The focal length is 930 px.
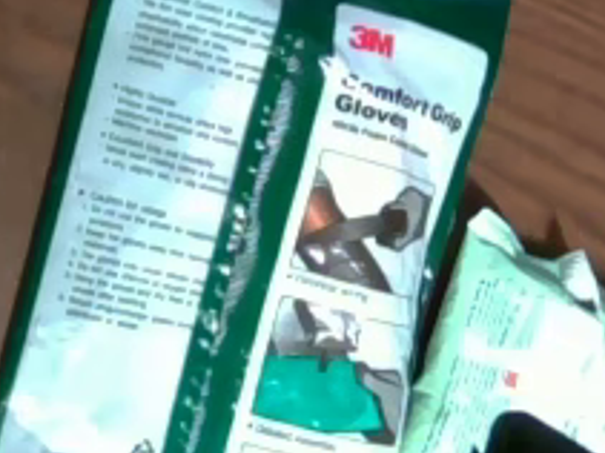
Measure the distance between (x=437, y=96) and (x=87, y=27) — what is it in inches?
4.45

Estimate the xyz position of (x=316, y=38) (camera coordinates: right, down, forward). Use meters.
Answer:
(0.004, -0.058, 0.292)

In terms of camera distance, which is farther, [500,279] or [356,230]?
[500,279]

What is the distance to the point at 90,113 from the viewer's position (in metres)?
0.274

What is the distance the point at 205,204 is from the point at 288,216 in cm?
2.6

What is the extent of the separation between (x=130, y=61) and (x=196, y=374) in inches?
3.85

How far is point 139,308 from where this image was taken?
0.283 m

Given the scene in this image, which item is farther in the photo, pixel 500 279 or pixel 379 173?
pixel 500 279

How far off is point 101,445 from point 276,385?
57mm

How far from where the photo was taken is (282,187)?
294 mm

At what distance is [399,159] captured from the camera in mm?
304

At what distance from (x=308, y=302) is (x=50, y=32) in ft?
0.379

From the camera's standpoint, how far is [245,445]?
0.297 meters

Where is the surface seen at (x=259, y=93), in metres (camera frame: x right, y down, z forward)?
(-0.014, -0.041, 0.289)

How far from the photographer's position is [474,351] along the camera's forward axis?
1.079 feet

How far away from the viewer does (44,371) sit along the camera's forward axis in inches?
10.80

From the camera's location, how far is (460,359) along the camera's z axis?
32.8cm

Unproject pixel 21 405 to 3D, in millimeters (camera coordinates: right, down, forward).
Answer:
(-84, 54, 273)

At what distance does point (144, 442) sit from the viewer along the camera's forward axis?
0.286 metres

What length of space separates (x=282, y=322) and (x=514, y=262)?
0.283ft
